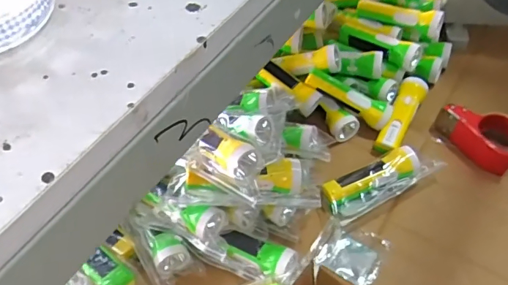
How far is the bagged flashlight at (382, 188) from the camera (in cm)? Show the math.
Edges: (334, 216), (443, 162)
True size: about 20.7 cm
Size in the image = sqrt((443 - 334)^2 + (216 - 162)^2) = 122 px
Focal length: about 450 px
Distance = focal length * true size / size in the image = 450 * 20.7 / 122 = 76.4 cm
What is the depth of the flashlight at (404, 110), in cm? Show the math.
Edges: (419, 77), (381, 153)
True size: about 16.3 cm
Size in the image = sqrt((419 - 381)^2 + (153 - 77)^2) = 85 px
Distance = focal length * true size / size in the image = 450 * 16.3 / 85 = 86.3 cm
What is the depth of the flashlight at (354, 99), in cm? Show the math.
Edges: (305, 78), (388, 119)
True size: about 17.7 cm
Size in the image = sqrt((388 - 305)^2 + (119 - 78)^2) = 93 px
Distance = focal length * true size / size in the image = 450 * 17.7 / 93 = 85.6 cm
